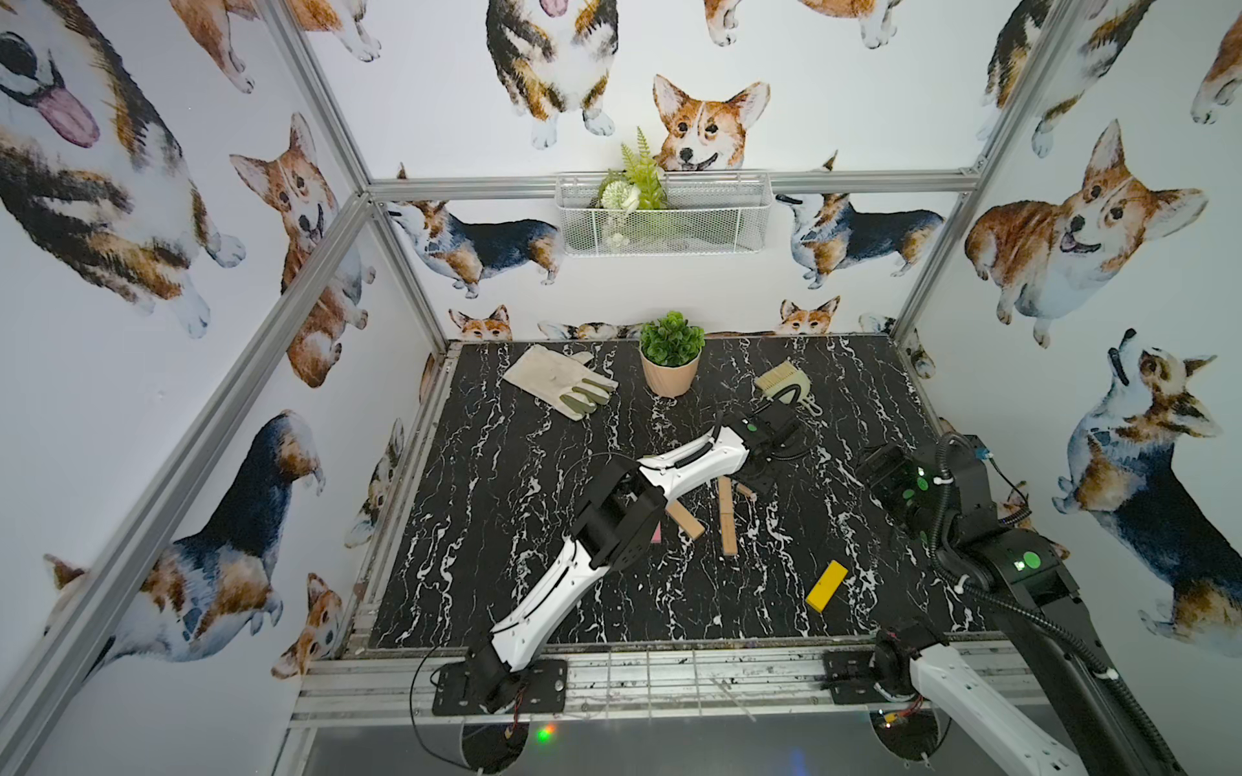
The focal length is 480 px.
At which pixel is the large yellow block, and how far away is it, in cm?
(836, 572), 86.0 cm
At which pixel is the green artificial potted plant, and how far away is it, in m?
(672, 340), 1.028 m
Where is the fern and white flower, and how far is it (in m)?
(636, 185), 0.834 m
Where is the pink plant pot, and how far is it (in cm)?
(672, 383), 106.3 cm
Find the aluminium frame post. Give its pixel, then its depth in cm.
(323, 103), 80.5 cm
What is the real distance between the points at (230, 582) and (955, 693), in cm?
92.4
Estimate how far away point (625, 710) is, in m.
0.740
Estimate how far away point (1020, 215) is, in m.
0.878
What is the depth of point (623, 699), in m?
0.743
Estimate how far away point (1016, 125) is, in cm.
85.2
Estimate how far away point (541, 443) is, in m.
1.042
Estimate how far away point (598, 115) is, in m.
0.867
